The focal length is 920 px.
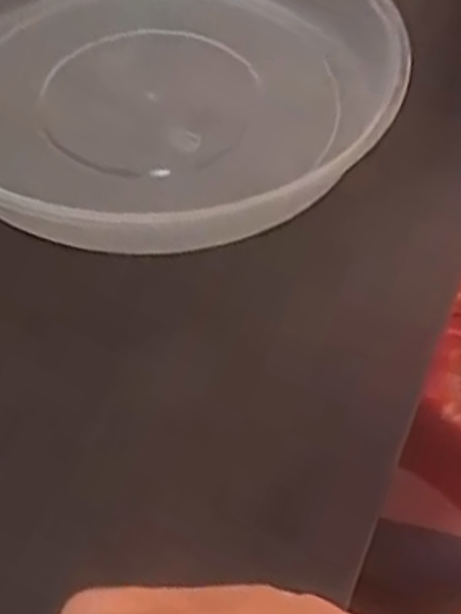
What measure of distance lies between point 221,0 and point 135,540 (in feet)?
1.002

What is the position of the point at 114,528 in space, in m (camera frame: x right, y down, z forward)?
(-0.042, 0.081, 0.337)

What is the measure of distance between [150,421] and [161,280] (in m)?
0.063

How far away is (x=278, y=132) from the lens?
439 mm

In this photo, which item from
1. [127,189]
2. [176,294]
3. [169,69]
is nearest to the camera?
[176,294]

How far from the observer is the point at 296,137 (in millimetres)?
437

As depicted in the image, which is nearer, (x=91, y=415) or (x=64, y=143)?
(x=91, y=415)

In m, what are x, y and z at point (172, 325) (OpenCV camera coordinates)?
(-0.023, 0.007, 0.369)

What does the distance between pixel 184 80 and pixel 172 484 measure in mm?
216

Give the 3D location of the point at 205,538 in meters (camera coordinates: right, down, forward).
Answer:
(-0.009, 0.084, 0.337)

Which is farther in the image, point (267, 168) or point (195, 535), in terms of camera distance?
point (267, 168)

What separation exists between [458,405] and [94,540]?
17.36 inches

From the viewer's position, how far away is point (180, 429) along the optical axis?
34.7 cm

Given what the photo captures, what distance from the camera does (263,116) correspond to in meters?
0.447

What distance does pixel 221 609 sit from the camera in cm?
21.8

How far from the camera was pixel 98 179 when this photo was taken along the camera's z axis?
1.379 ft

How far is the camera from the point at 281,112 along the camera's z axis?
44.7cm

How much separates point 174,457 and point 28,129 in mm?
177

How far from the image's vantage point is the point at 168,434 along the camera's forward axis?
34.5cm

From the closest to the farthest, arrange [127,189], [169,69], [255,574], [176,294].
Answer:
1. [255,574]
2. [176,294]
3. [127,189]
4. [169,69]

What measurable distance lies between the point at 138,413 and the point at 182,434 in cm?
1.8

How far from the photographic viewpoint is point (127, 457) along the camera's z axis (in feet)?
1.123

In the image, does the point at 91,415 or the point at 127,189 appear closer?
the point at 91,415
